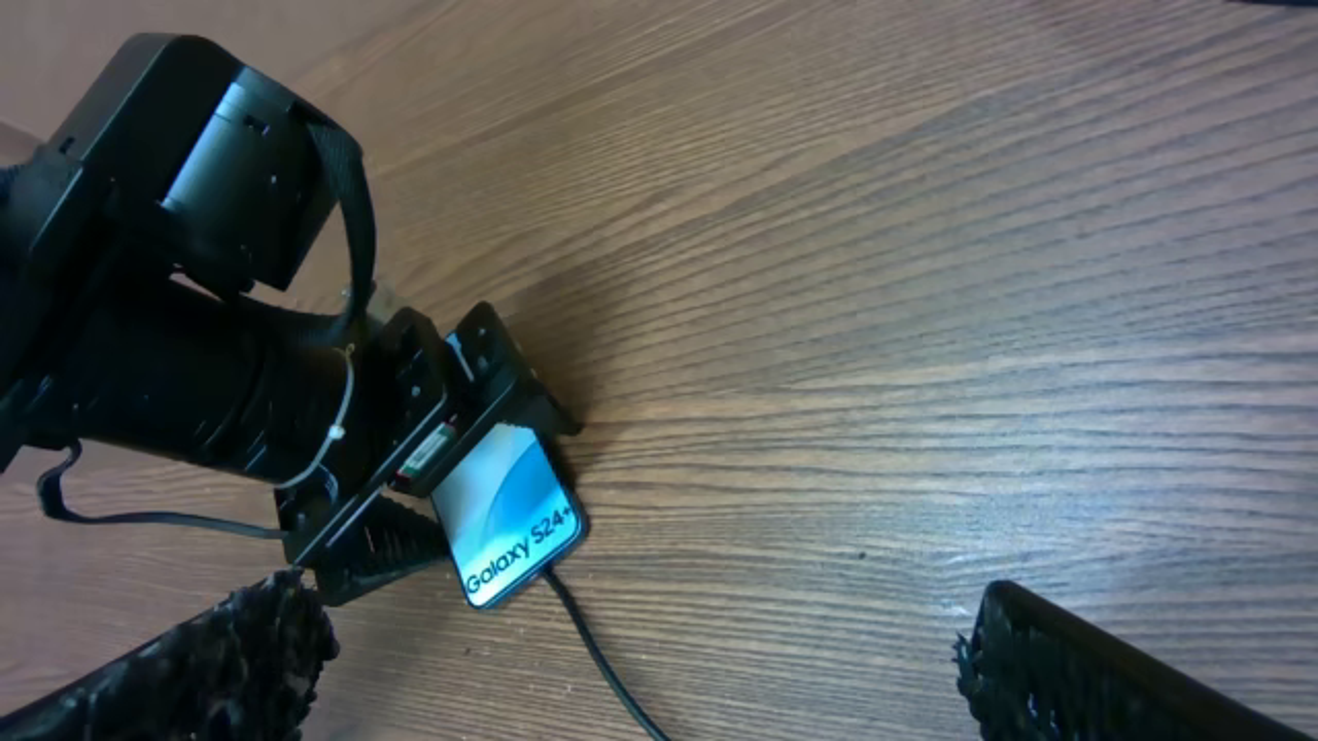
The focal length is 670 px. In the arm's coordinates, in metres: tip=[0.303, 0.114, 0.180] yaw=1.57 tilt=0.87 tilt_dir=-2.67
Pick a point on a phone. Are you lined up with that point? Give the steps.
Phone: pixel (511, 521)
Going straight down, the gripper lands at: (893, 600)
Gap right in the picture ≈ -0.180 m
Gap up in the picture ≈ 0.036 m
Picture right, in the arm's axes = (cos(yaw), sin(yaw)) = (cos(1.57), sin(1.57)) = (0.001, 1.000)
Picture up, in the arm's axes = (-sin(yaw), cos(yaw)) = (-1.000, 0.001)
Move = gap right × picture right + gap up × picture up = -0.180 × (0.001, 1.000) + 0.036 × (-1.000, 0.001) = (-0.036, -0.180) m
New position = tip + move = (0.303, 0.114) + (-0.036, -0.180) = (0.267, -0.066) m
Length of the move = √((-0.036)² + (-0.180)²) = 0.184 m
Lined up (within 0.02 m)? 0.184 ≥ 0.02, so no
